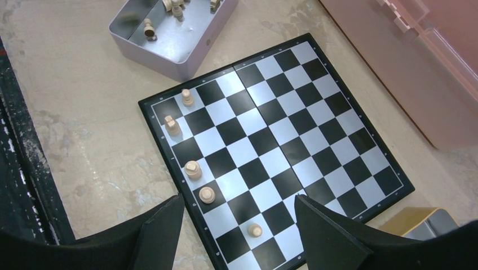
Quick one: in the image, is the board at (281, 140) right of the light tan pawn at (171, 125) or left of it?
a) right b) left
a)

Is 10 cm of forward travel enough to carry the fingertips beyond the point where they line up with the board at (281, 140)?
a) Yes b) No
b)

